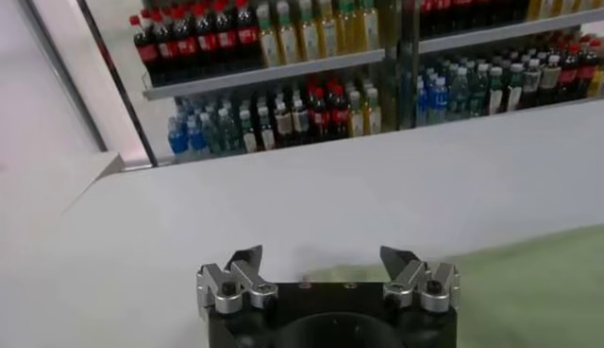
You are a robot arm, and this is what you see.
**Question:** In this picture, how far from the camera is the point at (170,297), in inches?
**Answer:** 10

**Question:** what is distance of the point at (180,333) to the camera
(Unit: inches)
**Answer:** 8

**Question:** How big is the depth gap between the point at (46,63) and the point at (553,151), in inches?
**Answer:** 53

